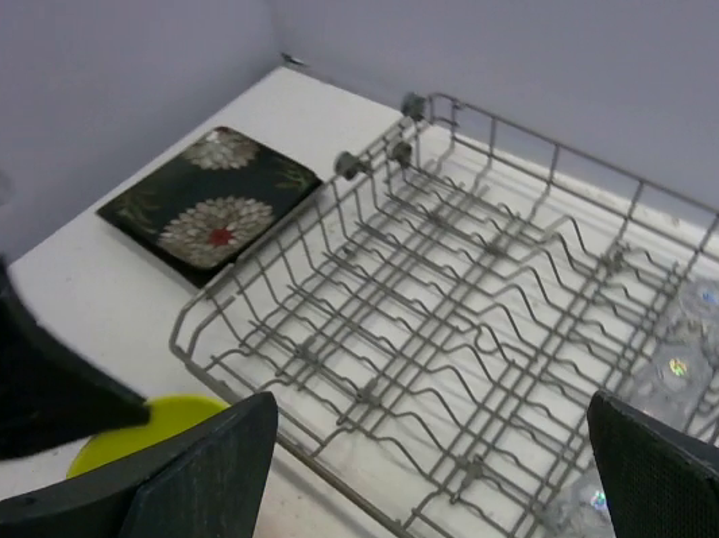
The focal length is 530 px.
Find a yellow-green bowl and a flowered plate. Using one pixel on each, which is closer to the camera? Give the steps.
Yellow-green bowl: at (177, 414), depth: about 33.5 cm
Flowered plate: at (223, 192), depth: about 66.9 cm
Compare the depths: 33.5 < 66.9
Closer to the camera: yellow-green bowl
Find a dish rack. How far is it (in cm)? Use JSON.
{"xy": [436, 320], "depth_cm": 57.1}
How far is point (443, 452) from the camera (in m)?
0.49
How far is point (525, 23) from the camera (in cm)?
60.8
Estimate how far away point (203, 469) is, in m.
0.10
